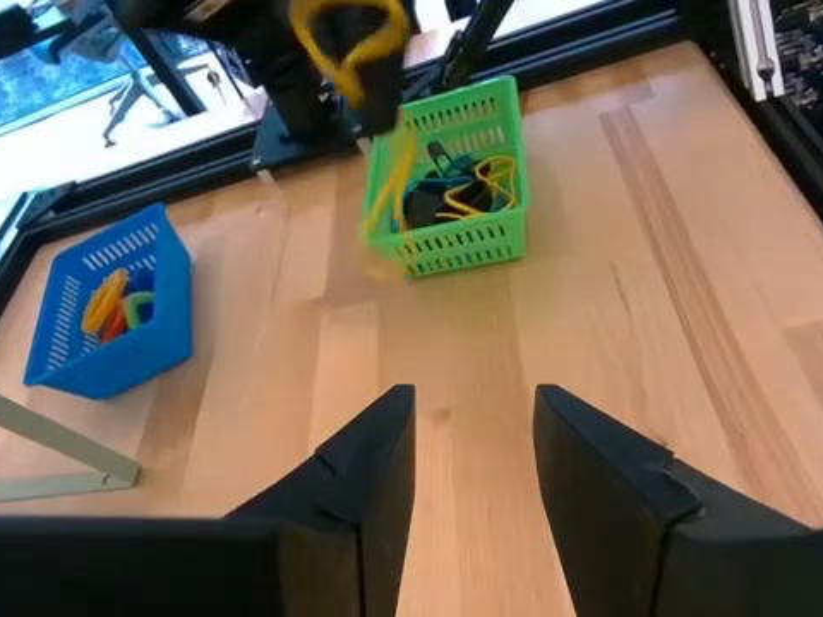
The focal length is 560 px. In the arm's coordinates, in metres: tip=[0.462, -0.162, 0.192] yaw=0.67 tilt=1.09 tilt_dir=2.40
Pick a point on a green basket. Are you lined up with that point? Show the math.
Green basket: at (463, 170)
Where the gripper would land if lowered straight down: below the picture
Offset right in the picture: about -0.026 m
Offset up in the picture: about 0.307 m
Picture right, in the arm's axes = (cos(yaw), sin(yaw)) = (cos(0.67), sin(0.67)) = (0.784, 0.621)
Picture up, in the arm's axes = (-sin(yaw), cos(yaw)) = (-0.621, 0.784)
Move = offset right * picture right + offset up * picture up = -0.026 * (0.784, 0.621) + 0.307 * (-0.621, 0.784) = (-0.211, 0.225) m
Target = tip + move = (0.462, -0.162) + (-0.211, 0.225) = (0.251, 0.063) m
Distance to move = sqrt((-0.211)^2 + 0.225^2) = 0.308 m
Lined up (within 0.02 m)? 0.308 >= 0.02, so no
